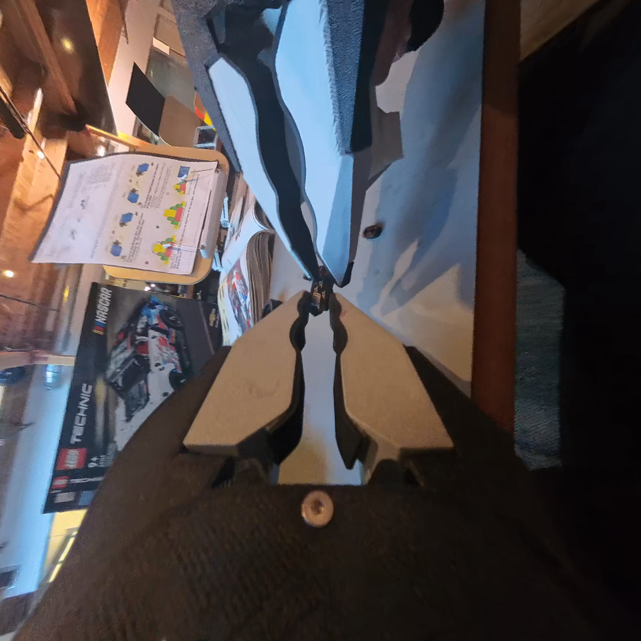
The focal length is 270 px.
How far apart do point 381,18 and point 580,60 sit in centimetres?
17.9

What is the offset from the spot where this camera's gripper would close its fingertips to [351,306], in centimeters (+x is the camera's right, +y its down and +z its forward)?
(1.4, 0.9, -3.5)

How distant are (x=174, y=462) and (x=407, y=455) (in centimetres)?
5.3

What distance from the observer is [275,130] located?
0.398 feet

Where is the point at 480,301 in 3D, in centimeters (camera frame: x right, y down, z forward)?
(6.6, -0.8, 11.1)

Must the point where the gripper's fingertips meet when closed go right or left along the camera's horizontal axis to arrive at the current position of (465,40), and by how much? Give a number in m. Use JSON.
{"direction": "right", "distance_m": 0.074}

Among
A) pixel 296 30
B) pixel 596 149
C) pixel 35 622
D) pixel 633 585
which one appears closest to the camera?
pixel 35 622

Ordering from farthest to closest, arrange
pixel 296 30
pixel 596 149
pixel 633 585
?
pixel 596 149, pixel 633 585, pixel 296 30

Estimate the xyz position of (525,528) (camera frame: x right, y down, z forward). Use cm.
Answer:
(3.9, 3.9, 5.0)

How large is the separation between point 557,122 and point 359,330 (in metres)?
0.196

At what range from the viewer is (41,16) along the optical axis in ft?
12.408

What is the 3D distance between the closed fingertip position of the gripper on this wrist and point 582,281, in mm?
158

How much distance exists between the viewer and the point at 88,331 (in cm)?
54.5

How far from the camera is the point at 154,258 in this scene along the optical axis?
584mm

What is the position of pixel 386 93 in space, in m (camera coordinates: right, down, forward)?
(0.047, -0.163, 0.193)

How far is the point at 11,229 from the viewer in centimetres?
451.8

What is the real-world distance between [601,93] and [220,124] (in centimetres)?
20.8

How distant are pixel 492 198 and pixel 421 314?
59 millimetres

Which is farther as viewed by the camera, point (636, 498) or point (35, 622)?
point (636, 498)

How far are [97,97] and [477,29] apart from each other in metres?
7.499

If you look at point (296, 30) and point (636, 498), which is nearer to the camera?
point (296, 30)

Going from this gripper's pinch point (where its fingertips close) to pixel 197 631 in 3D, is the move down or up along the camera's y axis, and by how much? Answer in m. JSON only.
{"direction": "down", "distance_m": 0.058}

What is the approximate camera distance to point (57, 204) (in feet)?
2.240

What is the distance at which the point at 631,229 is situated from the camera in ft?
0.458

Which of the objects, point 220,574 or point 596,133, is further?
point 596,133

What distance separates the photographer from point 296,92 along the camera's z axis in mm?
93

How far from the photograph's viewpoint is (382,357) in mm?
90
